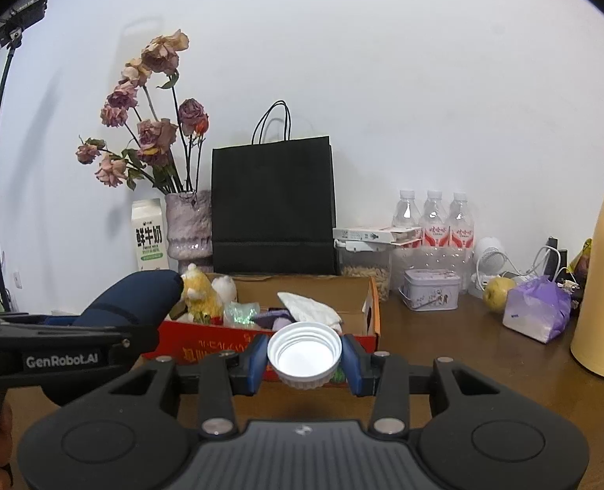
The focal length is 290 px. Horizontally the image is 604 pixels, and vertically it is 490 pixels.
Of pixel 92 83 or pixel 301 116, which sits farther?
pixel 92 83

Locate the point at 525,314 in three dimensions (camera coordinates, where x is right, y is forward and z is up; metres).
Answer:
(0.358, 0.357, -0.101)

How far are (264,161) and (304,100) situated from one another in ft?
0.661

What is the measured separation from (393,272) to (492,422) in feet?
1.804

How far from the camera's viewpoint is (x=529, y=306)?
351 millimetres

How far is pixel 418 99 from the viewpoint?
56.8 cm

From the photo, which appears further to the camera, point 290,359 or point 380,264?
point 380,264

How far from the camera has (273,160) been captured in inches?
21.50

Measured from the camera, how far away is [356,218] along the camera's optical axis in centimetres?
64.2

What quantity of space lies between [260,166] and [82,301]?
88.0 centimetres

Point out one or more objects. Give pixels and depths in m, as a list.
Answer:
- yellow plush toy (200,293): 0.433 m
- small tin (432,289): 0.494 m
- pear (498,289): 0.437 m
- purple plastic pouch (536,308): 0.340 m
- white cloth (310,306): 0.367 m
- white screw cap (304,352): 0.128 m

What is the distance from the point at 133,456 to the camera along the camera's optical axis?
0.037 m

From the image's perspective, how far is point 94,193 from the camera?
0.771 metres

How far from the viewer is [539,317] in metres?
0.334

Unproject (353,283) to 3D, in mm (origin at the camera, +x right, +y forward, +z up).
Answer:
(89, 499, -66)

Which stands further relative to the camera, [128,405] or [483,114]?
[483,114]

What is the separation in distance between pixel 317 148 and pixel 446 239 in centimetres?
32.2

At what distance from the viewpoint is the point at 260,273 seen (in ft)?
1.889
